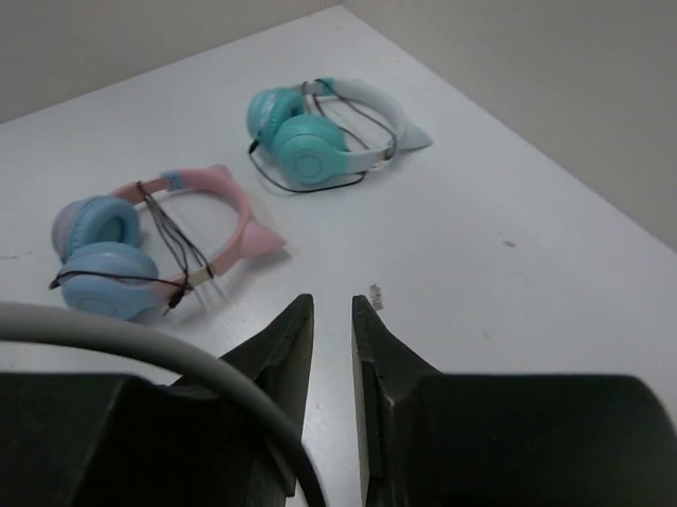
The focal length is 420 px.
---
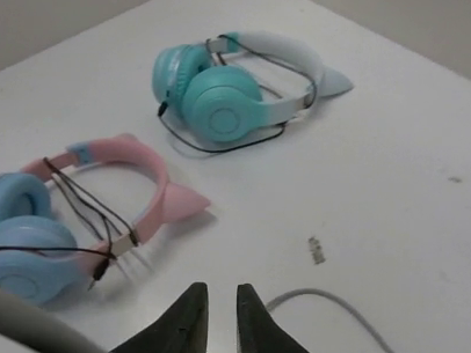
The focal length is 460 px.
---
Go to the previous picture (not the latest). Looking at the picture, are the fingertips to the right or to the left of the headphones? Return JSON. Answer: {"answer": "right"}
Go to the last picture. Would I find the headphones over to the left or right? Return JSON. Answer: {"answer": "left"}
